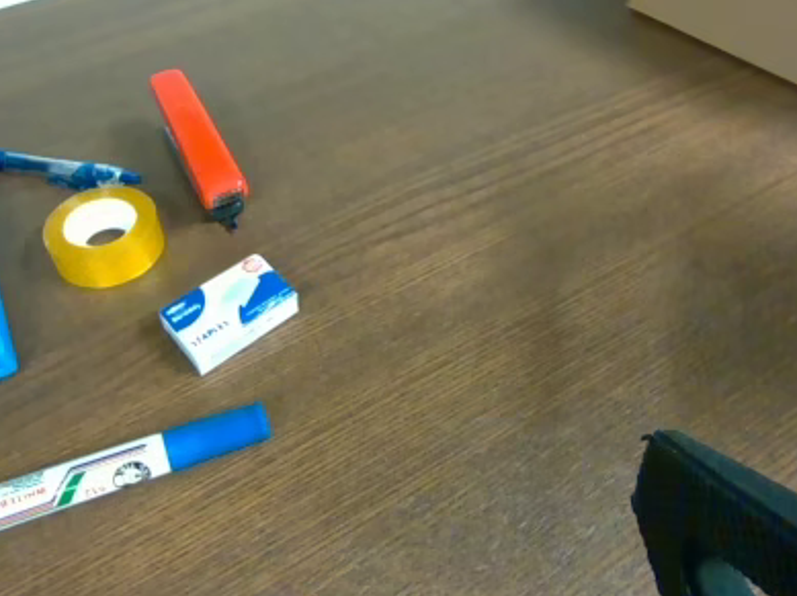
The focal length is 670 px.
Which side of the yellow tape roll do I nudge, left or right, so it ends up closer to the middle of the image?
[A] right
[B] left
[B] left
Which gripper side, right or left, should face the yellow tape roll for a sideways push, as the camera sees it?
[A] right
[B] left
[B] left
